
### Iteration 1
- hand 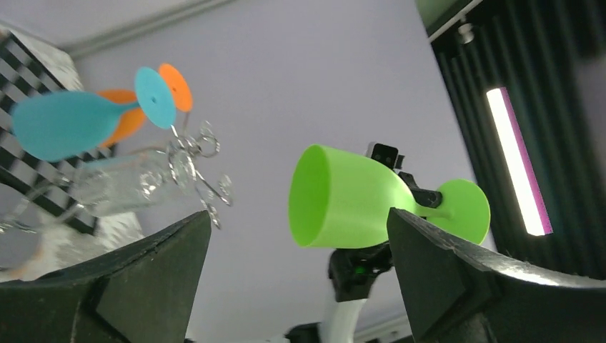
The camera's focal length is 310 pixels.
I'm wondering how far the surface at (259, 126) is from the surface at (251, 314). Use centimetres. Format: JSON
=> {"value_cm": 55.0}
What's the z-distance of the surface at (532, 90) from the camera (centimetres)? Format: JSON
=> {"value_cm": 204.8}
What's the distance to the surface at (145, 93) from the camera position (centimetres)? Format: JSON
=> {"value_cm": 35.8}

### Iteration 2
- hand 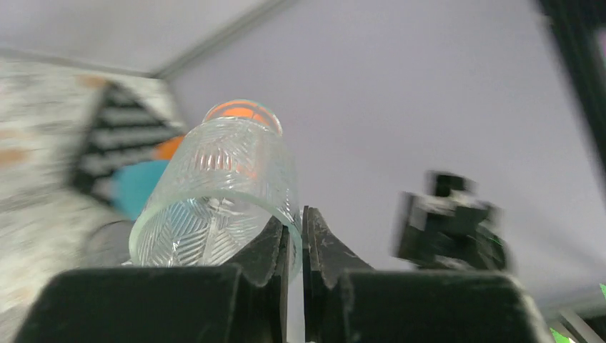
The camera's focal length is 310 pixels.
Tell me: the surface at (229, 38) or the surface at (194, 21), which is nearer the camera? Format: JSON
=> {"value": "surface at (194, 21)"}
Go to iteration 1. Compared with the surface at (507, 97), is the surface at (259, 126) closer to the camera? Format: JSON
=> {"value": true}

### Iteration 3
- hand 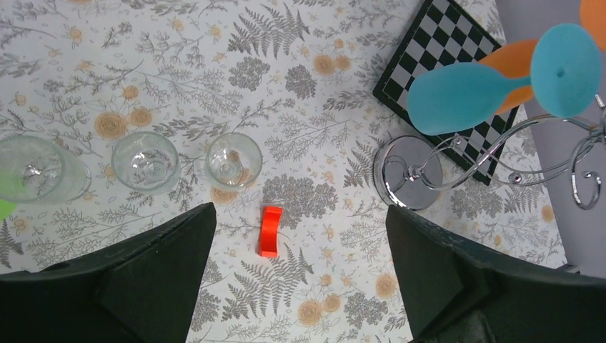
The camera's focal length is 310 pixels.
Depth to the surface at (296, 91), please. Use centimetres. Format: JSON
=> {"value_cm": 53.3}
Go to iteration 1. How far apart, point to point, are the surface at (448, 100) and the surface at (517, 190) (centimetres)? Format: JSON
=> {"value_cm": 207.2}
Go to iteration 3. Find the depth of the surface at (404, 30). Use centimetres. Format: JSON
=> {"value_cm": 63.2}
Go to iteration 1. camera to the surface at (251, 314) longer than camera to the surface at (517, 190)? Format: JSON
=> {"value": false}
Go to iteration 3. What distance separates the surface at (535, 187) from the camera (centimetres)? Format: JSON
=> {"value_cm": 70.9}
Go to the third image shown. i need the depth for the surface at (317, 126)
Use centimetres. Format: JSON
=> {"value_cm": 53.8}
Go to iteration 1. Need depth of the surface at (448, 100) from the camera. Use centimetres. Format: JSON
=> {"value_cm": 88.3}
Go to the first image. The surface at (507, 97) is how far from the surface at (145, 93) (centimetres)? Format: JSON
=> {"value_cm": 262.5}
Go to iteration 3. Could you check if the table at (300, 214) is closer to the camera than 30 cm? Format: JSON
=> {"value": false}
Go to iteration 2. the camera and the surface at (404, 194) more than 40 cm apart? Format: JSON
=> {"value": true}
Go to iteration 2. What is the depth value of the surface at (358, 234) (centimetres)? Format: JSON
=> {"value_cm": 89.5}
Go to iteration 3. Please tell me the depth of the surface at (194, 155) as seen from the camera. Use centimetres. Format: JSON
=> {"value_cm": 46.3}
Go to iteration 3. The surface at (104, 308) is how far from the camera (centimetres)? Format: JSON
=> {"value_cm": 6.9}
